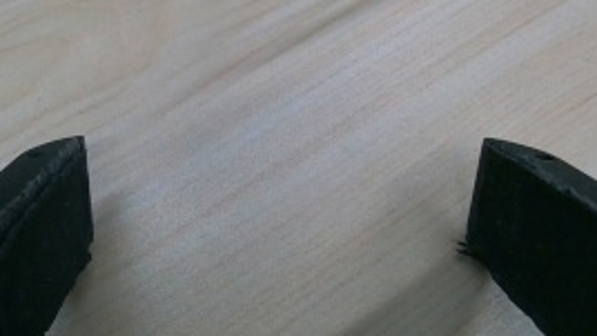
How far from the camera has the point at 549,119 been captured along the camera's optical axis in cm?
17.7

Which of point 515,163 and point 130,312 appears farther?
point 130,312

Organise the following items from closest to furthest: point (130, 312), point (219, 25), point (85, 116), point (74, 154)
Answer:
point (74, 154), point (130, 312), point (85, 116), point (219, 25)

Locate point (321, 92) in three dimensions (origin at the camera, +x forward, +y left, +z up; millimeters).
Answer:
(169, -8, 26)

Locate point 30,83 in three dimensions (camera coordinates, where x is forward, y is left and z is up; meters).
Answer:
(0.154, 0.092, 0.029)

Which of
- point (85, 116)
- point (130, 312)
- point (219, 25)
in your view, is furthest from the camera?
point (219, 25)

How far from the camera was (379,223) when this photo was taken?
15.1 centimetres

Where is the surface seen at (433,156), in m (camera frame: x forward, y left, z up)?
(0.164, -0.043, 0.004)

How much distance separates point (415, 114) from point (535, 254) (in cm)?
8.2

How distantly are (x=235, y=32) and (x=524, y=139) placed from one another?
4.21 inches

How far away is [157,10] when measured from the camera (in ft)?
0.574

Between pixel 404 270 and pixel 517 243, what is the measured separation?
0.050 meters

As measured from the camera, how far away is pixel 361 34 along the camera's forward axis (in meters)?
0.183

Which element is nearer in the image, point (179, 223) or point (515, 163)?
point (515, 163)

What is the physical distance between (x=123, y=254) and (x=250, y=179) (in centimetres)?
4.4

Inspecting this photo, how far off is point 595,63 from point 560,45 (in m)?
0.014

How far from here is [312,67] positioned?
0.567ft

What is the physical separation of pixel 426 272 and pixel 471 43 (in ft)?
0.301

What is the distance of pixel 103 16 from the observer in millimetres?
171

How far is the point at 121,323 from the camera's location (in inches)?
5.06

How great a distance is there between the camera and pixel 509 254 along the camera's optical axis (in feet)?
0.337

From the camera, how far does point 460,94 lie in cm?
17.7

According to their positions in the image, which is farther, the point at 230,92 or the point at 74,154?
the point at 230,92
